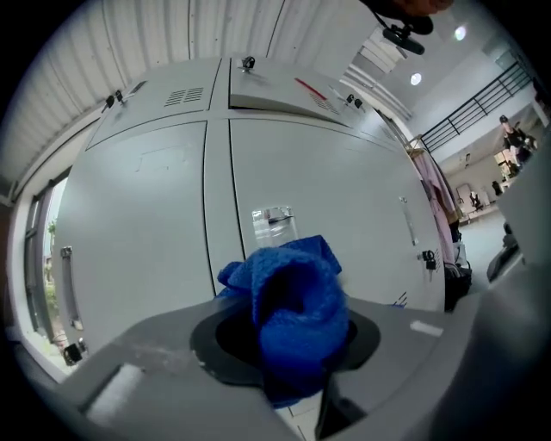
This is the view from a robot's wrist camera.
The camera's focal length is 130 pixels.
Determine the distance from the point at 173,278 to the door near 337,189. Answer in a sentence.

The distance is about 20.6 centimeters.

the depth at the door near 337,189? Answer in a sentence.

It's roughly 16.3 centimeters from the lens.

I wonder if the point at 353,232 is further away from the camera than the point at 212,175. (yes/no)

Yes

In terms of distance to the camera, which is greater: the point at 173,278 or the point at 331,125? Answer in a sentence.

It would be the point at 331,125.

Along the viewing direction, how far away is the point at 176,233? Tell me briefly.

Estimated at 9.9 centimeters.

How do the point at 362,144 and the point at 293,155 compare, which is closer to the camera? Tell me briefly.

Should be the point at 293,155.

